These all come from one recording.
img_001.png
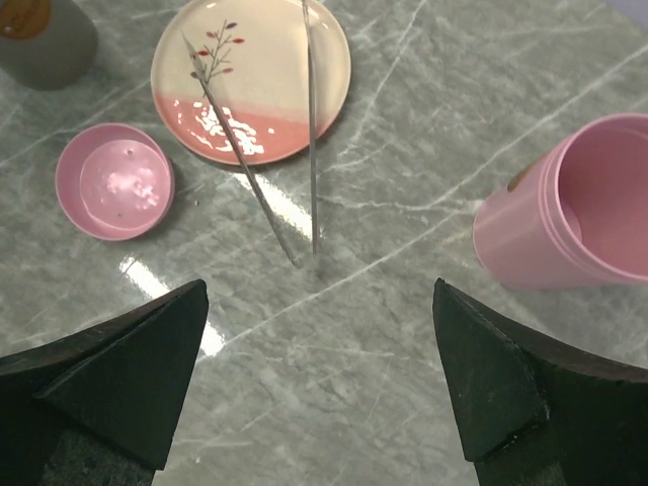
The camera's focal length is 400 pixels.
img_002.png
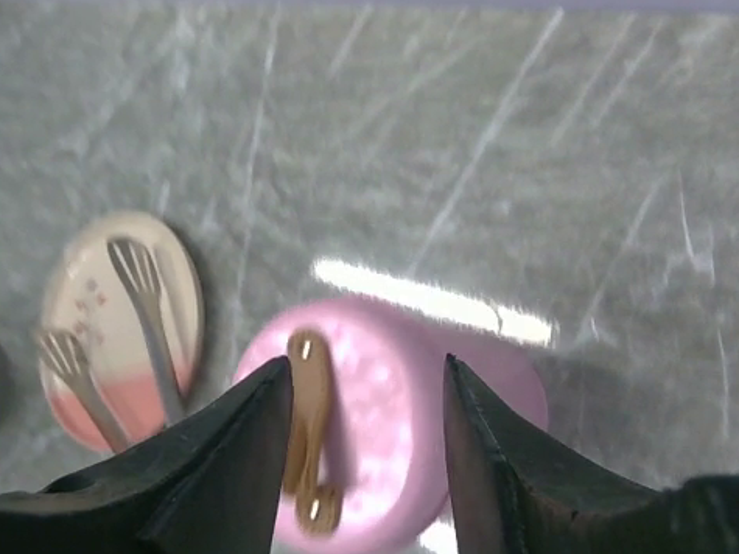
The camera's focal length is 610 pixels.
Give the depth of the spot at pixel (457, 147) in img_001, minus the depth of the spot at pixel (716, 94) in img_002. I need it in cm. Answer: 7.0 centimetres
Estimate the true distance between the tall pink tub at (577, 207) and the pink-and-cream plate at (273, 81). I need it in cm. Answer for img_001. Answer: about 32.7 centimetres
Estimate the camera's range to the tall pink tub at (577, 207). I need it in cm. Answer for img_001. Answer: about 37.8 centimetres
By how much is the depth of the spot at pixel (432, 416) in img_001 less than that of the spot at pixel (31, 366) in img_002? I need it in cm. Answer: 24.8 centimetres
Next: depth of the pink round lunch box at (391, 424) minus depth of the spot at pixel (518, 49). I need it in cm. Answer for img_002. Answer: about -18.0 centimetres
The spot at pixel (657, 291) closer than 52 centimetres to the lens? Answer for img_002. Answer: yes
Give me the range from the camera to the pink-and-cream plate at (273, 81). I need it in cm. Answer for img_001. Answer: about 41.7 centimetres
